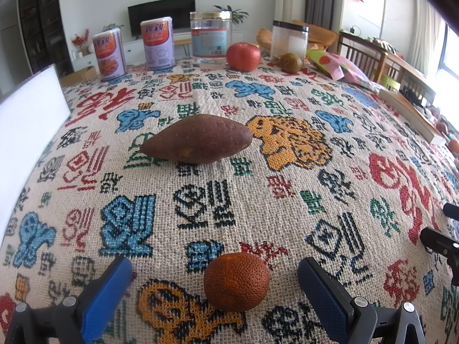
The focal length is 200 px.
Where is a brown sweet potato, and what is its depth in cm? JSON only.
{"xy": [198, 139], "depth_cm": 13.7}
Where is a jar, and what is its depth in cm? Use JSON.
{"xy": [216, 35], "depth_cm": 30.1}
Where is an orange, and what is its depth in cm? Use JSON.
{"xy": [236, 279], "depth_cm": 8.4}
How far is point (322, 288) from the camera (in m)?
0.076
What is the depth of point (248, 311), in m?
0.094
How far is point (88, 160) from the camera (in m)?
0.175
